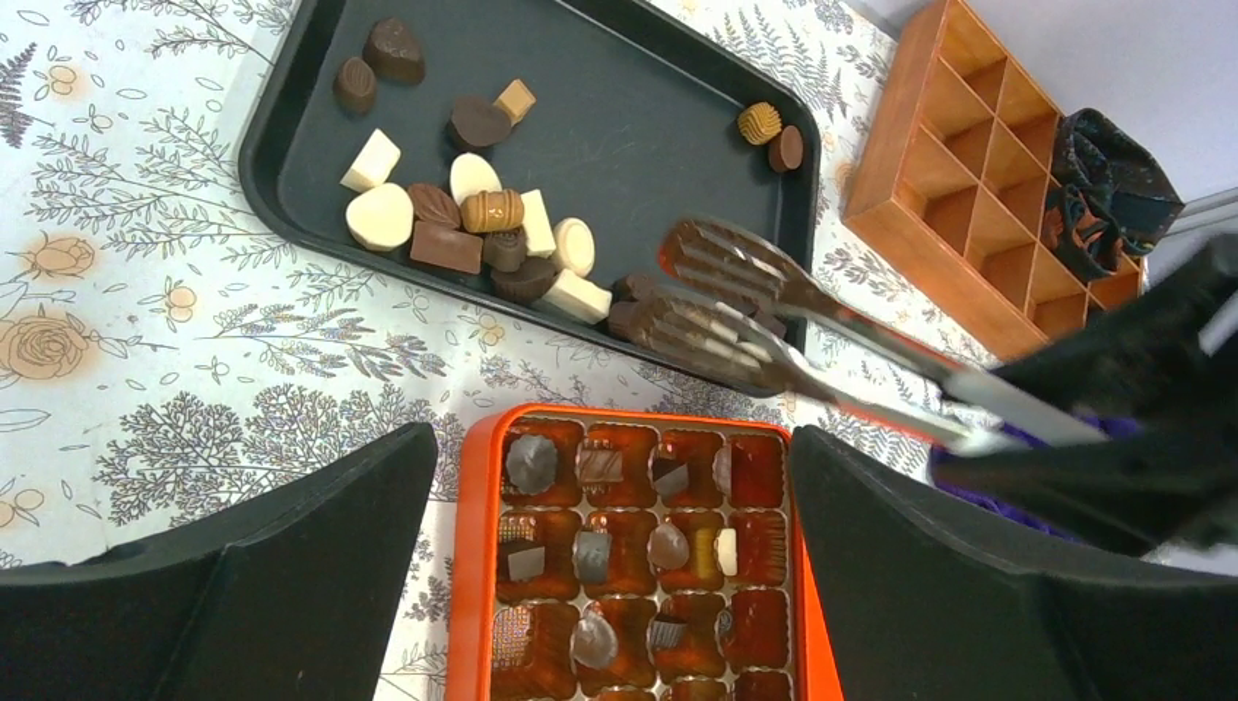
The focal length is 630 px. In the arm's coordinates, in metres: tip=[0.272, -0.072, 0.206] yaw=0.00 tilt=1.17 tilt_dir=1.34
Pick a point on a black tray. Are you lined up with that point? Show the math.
Black tray: pixel (634, 154)
Where the gripper would land if lowered vertically: (433, 474)
Offset right in the picture ≈ 0.115 m
Offset up in the picture ≈ 0.212 m
Picture right, in the arm's axes = (cos(yaw), sin(yaw)) = (cos(0.00), sin(0.00)) = (1.000, 0.000)
Picture up, in the arm's axes = (-sin(yaw), cos(yaw)) = (0.000, 1.000)
Move = offset right * picture right + offset up * picture up = 0.115 * (1.000, 0.000) + 0.212 * (0.000, 1.000) = (0.115, 0.212) m
Target = tip + move = (0.272, -0.072) + (0.115, 0.212) = (0.387, 0.140) m
Length of the move = sqrt(0.115^2 + 0.212^2) = 0.241 m
Lined up (within 0.02 m)? 0.241 >= 0.02, so no
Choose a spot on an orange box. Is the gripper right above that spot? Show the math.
Orange box: pixel (475, 595)
Where the gripper would land if lowered vertically: (433, 474)
Offset right in the picture ≈ 0.013 m
Offset up in the picture ≈ -0.054 m
Picture right, in the arm's axes = (cos(yaw), sin(yaw)) = (cos(0.00), sin(0.00)) = (1.000, 0.000)
Picture up, in the arm's axes = (-sin(yaw), cos(yaw)) = (0.000, 1.000)
Move = offset right * picture right + offset up * picture up = 0.013 * (1.000, 0.000) + (-0.054) * (0.000, 1.000) = (0.013, -0.054) m
Target = tip + move = (0.272, -0.072) + (0.013, -0.054) = (0.285, -0.126) m
Length of the move = sqrt(0.013^2 + (-0.054)^2) = 0.056 m
Lined up (within 0.02 m)? 0.056 >= 0.02, so no
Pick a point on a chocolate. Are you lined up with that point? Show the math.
Chocolate: pixel (393, 54)
Where the gripper would land if lowered vertically: (433, 474)
Offset right in the picture ≈ -0.042 m
Offset up in the picture ≈ 0.219 m
Picture right, in the arm's axes = (cos(yaw), sin(yaw)) = (cos(0.00), sin(0.00)) = (1.000, 0.000)
Picture up, in the arm's axes = (-sin(yaw), cos(yaw)) = (0.000, 1.000)
Move = offset right * picture right + offset up * picture up = -0.042 * (1.000, 0.000) + 0.219 * (0.000, 1.000) = (-0.042, 0.219) m
Target = tip + move = (0.272, -0.072) + (-0.042, 0.219) = (0.230, 0.147) m
Length of the move = sqrt((-0.042)^2 + 0.219^2) = 0.223 m
Lined up (within 0.02 m)? 0.223 >= 0.02, so no
